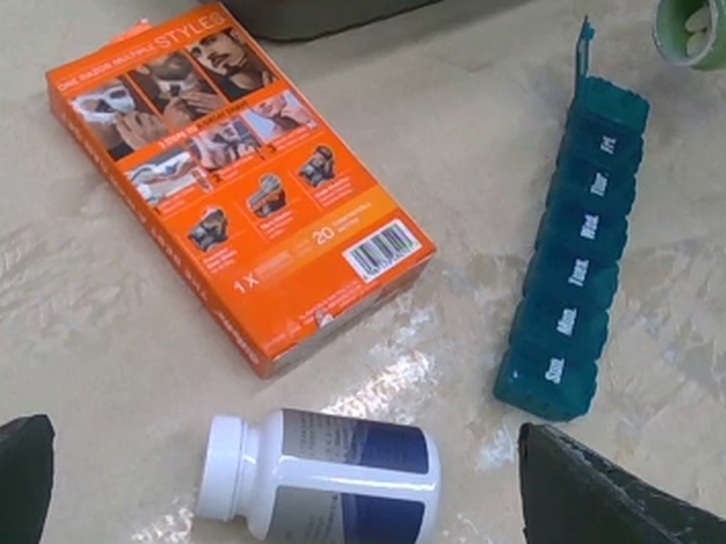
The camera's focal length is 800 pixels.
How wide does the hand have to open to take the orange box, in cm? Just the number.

10.1

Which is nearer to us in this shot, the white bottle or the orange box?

white bottle

